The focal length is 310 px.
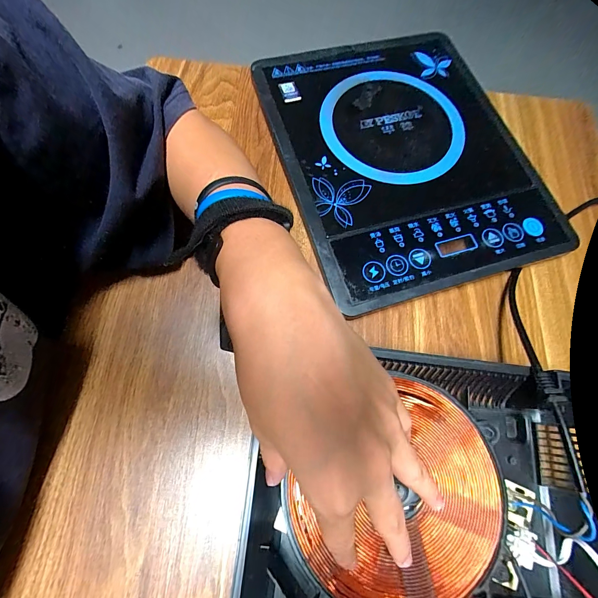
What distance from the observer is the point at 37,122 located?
179 mm

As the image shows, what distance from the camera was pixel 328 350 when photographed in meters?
0.150

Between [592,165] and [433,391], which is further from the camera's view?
[592,165]

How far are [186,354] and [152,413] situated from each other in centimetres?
5.7

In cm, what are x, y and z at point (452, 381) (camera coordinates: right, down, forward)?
(13.0, 7.0, 26.6)

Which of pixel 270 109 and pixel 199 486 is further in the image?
pixel 270 109

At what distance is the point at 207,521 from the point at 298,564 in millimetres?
78

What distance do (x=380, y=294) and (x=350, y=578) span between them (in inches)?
8.54

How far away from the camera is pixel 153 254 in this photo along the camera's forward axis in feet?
0.919

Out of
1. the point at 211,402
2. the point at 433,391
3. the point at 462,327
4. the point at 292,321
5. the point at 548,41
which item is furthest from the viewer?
the point at 548,41

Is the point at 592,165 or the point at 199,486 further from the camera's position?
the point at 592,165

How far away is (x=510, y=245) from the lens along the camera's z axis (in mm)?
329

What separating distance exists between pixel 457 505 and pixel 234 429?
0.593 feet

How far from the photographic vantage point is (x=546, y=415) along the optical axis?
0.277 meters

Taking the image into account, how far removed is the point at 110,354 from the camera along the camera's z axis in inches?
11.36

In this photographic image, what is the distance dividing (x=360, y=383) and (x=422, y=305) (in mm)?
195

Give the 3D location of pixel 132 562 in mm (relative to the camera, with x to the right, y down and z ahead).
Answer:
(-128, 202, 241)

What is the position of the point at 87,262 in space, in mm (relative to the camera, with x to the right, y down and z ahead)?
(-177, -31, 264)

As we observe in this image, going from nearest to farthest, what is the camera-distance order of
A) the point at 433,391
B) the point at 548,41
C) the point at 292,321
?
the point at 292,321
the point at 433,391
the point at 548,41

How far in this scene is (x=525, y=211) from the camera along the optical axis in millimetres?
345

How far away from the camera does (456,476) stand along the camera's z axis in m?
0.231

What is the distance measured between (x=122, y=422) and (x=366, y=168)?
349 millimetres

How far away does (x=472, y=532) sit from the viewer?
0.219m
